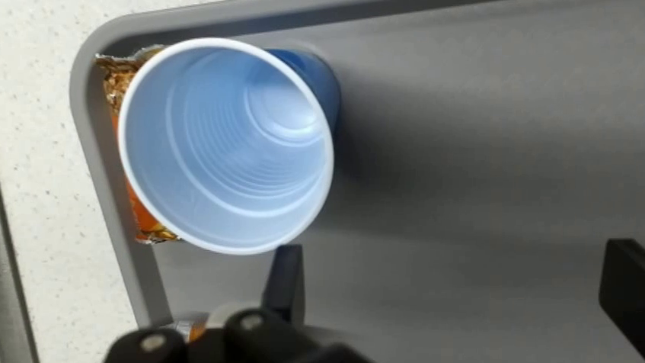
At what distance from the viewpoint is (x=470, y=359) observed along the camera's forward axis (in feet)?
1.20

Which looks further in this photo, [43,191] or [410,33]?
[43,191]

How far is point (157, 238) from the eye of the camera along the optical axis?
1.220ft

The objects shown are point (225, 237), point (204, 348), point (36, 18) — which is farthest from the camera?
point (36, 18)

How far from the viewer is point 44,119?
37.6cm

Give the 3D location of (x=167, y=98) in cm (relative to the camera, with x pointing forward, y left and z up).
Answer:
(25.0, 6.7, 3.6)

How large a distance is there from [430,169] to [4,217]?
11.82 inches

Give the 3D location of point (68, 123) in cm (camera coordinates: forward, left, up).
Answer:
(37.3, 16.5, 3.7)

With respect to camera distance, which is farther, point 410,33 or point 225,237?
point 410,33

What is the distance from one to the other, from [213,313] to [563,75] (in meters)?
0.27

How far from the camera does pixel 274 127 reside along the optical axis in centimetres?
33.7

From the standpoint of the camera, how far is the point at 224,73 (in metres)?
0.29

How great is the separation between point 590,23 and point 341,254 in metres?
0.20

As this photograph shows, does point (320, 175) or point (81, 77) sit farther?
point (81, 77)

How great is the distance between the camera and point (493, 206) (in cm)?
33.1

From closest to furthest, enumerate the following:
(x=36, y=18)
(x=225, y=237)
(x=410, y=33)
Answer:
(x=225, y=237) → (x=410, y=33) → (x=36, y=18)

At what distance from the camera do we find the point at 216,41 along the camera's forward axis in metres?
0.22

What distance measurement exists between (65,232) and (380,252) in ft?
0.73

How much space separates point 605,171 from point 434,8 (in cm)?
13.3

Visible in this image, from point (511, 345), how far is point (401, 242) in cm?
10.1

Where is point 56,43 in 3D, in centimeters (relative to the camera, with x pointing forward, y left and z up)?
(35.7, 16.3, 8.4)

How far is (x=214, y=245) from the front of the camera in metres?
0.24

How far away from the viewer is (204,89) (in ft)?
0.91
